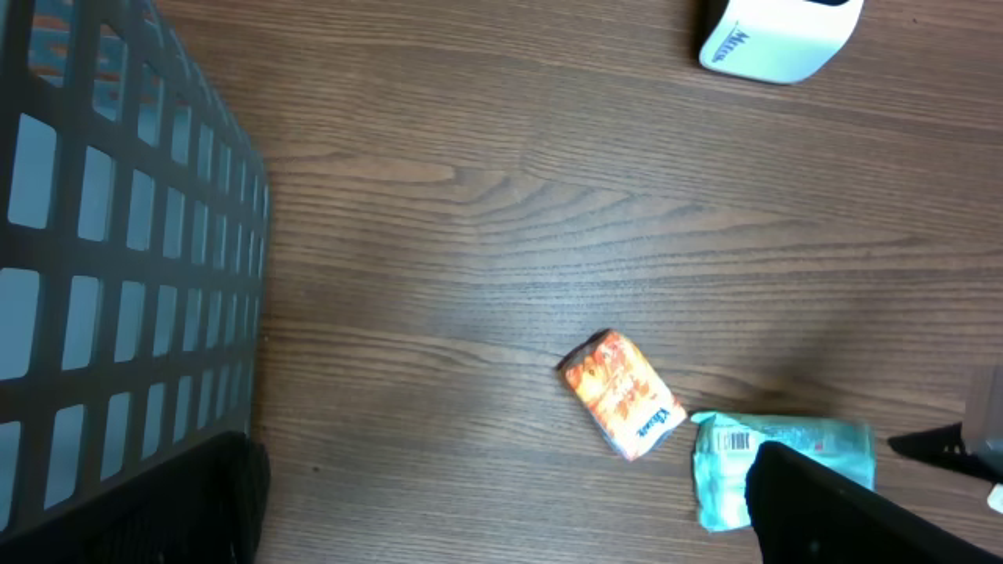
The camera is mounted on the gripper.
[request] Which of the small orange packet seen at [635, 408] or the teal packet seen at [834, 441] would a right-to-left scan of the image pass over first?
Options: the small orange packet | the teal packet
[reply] the teal packet
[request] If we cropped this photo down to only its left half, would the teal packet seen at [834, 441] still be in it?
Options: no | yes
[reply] no
